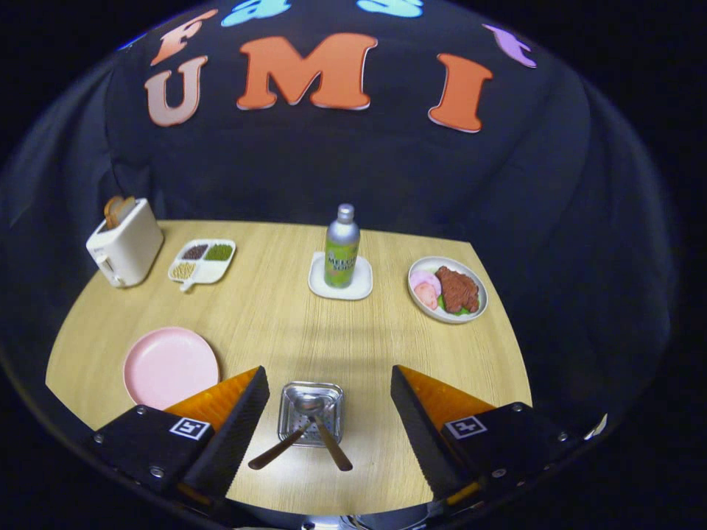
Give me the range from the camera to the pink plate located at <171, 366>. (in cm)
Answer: 28.9 centimeters.
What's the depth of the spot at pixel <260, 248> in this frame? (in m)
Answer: 0.575 meters.
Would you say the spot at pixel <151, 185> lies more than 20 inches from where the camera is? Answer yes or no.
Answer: Yes.
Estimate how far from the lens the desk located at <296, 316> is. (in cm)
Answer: 43.2 centimeters.
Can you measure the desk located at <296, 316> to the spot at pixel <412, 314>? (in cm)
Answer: 23.0 centimeters.
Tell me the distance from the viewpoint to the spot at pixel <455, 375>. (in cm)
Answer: 36.5 centimeters.
